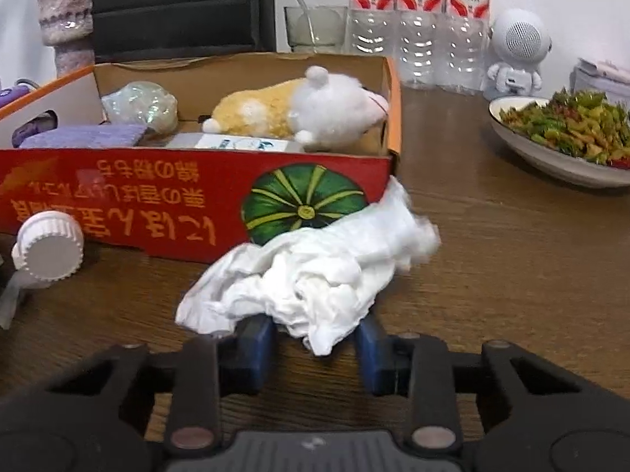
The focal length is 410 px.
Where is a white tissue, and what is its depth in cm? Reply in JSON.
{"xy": [318, 281], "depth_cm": 13.9}
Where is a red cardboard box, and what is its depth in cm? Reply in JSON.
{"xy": [170, 203], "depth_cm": 20.1}
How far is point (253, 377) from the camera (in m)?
0.094
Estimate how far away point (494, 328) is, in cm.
18.1
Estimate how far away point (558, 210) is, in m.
0.273
